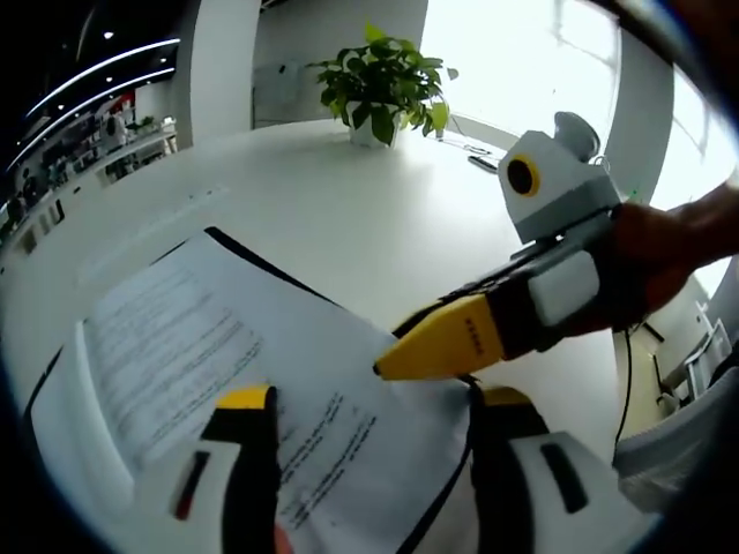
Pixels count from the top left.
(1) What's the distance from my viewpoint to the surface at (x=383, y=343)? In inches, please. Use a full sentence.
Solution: The z-distance from the camera to the surface at (x=383, y=343) is 6.0 in.
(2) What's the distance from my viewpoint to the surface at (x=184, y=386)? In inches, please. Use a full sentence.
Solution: The z-distance from the camera to the surface at (x=184, y=386) is 4.1 in.
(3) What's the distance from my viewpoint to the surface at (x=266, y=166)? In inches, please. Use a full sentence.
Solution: The z-distance from the camera to the surface at (x=266, y=166) is 16.1 in.
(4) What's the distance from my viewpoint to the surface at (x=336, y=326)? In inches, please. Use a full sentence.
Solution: The z-distance from the camera to the surface at (x=336, y=326) is 6.1 in.
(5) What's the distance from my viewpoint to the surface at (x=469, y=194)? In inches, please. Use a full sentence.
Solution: The z-distance from the camera to the surface at (x=469, y=194) is 16.1 in.
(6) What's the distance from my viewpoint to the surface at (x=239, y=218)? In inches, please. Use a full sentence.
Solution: The z-distance from the camera to the surface at (x=239, y=218) is 10.2 in.
